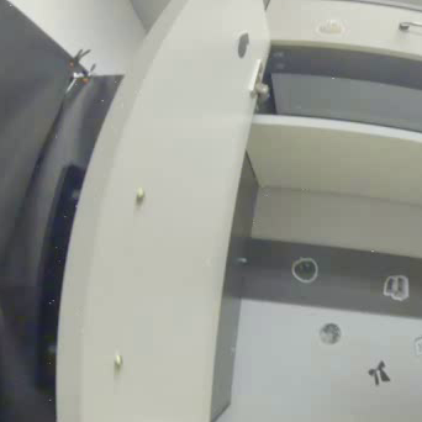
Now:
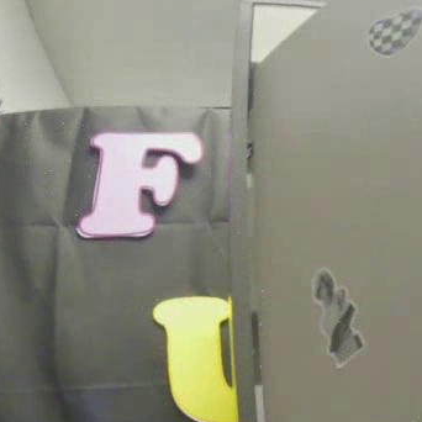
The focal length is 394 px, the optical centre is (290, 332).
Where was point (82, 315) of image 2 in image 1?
hidden
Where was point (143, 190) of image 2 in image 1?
hidden
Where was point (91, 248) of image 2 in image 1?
hidden
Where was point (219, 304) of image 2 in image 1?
hidden
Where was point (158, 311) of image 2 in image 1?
hidden
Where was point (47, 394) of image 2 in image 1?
hidden
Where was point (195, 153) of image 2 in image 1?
hidden
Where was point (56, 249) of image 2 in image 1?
hidden
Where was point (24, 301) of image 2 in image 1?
hidden
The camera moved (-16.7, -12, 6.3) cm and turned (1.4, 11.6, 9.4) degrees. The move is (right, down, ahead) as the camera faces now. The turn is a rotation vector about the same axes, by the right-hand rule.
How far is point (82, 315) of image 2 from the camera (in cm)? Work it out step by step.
In image 1: hidden, so can't triangulate
Depth ≈ 77.6 cm
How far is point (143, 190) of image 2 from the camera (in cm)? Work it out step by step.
In image 1: hidden, so can't triangulate
Depth ≈ 87.2 cm
